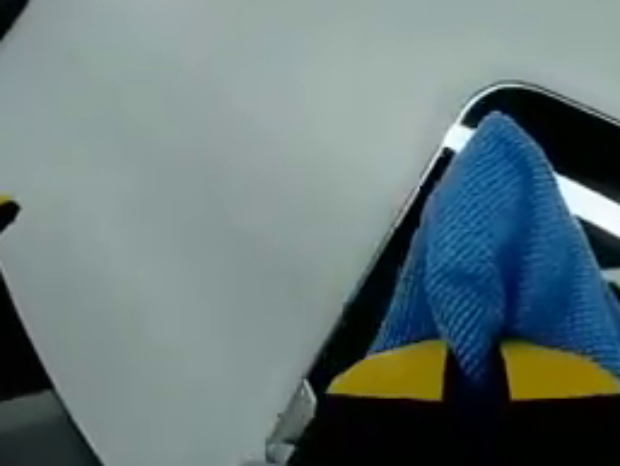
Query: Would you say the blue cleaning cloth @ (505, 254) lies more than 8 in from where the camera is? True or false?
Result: false
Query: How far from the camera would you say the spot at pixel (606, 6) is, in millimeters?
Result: 129
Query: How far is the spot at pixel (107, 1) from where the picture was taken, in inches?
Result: 11.2
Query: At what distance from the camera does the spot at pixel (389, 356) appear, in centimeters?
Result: 9.9
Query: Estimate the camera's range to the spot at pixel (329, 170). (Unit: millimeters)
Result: 173
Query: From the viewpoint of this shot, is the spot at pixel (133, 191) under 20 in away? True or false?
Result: true
